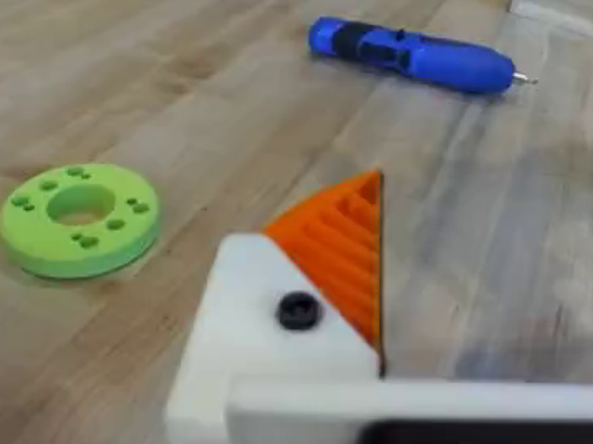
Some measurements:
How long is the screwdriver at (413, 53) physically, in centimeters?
About 24.1 cm.
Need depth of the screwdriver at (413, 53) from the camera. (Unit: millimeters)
About 593 mm.
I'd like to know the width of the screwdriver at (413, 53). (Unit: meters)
About 0.047 m.
